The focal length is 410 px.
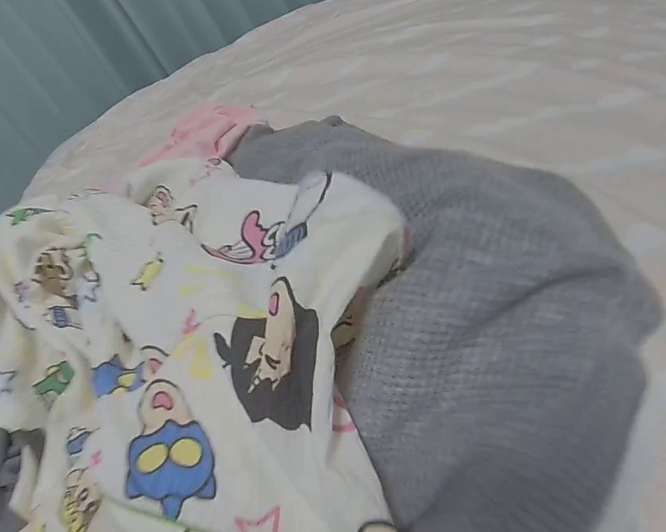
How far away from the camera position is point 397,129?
353 mm

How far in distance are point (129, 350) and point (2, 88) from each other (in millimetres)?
1427

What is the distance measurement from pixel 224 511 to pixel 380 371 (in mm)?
80

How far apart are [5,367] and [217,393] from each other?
163 mm

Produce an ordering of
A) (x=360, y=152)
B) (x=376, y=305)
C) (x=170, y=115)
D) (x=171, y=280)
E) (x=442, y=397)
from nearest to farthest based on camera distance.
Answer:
1. (x=442, y=397)
2. (x=376, y=305)
3. (x=171, y=280)
4. (x=360, y=152)
5. (x=170, y=115)

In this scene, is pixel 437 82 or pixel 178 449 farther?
pixel 437 82

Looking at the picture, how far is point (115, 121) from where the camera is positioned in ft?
2.73

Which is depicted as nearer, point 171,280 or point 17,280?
point 171,280

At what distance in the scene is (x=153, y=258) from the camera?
188 mm

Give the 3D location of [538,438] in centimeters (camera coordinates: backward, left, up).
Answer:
(-9.6, -5.3, -3.8)

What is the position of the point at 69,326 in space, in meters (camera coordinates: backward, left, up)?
(-0.206, 0.153, -0.030)

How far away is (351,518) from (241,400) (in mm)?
54

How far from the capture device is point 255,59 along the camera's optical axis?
0.71 m

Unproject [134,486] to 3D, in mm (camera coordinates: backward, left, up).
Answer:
(-137, 78, -90)

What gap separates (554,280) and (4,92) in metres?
1.55

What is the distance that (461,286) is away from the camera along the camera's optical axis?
11.8 cm

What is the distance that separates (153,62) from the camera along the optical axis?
116.1 centimetres

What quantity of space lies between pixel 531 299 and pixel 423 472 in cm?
5.5

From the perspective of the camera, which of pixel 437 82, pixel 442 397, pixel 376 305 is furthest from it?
pixel 437 82

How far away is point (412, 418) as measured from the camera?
0.354ft

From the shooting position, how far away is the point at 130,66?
1142 mm

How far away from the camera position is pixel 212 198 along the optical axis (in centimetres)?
22.8

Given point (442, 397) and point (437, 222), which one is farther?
point (437, 222)
